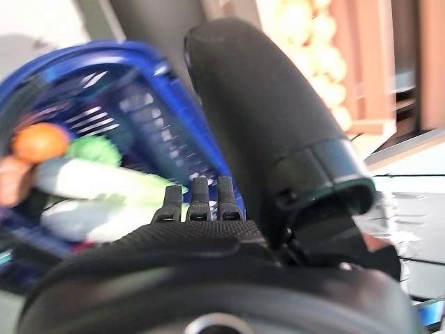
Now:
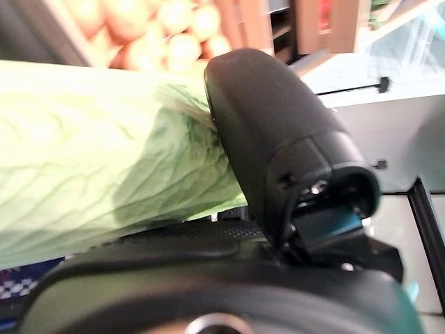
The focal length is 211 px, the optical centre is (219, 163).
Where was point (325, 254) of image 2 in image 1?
on the gripper
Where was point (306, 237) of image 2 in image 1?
on the gripper
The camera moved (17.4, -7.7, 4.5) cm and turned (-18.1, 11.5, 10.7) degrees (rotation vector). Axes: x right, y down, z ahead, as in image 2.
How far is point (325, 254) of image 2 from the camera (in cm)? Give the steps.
Same point in image 1: it moves with the camera, so can't triangulate
Depth ≈ 5.5 cm
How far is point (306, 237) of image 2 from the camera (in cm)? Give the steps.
Same point in image 1: it moves with the camera, so can't triangulate
Depth ≈ 5.5 cm
